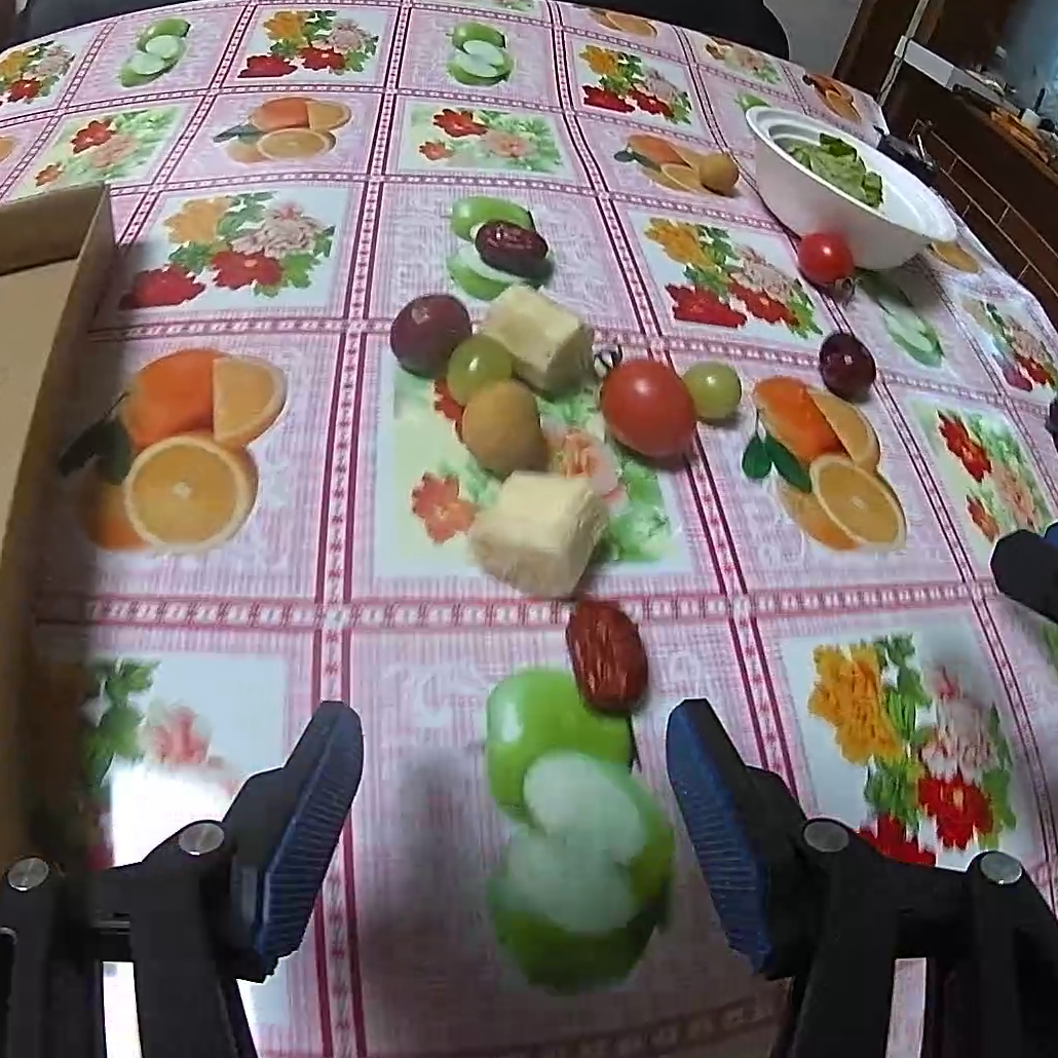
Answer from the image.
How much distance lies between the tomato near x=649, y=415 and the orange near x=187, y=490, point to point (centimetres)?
15.1 centimetres
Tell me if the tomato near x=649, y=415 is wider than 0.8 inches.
yes
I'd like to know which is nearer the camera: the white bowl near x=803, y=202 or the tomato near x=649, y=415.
The nearer one is the tomato.
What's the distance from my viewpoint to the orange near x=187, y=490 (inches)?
7.2 inches.
